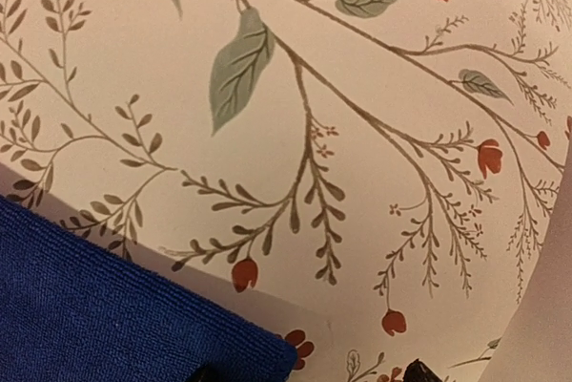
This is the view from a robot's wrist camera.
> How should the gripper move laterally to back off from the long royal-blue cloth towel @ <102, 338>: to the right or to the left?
right
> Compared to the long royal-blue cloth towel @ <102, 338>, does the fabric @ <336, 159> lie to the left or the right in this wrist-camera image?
right
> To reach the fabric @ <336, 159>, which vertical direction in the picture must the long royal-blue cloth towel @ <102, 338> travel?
up
